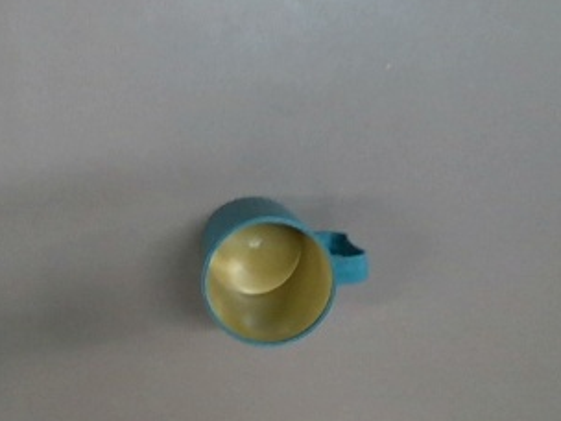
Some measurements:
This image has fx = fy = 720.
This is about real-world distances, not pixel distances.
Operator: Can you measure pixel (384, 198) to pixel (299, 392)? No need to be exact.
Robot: approx. 0.16 metres
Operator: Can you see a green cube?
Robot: no
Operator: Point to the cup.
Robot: (268, 274)
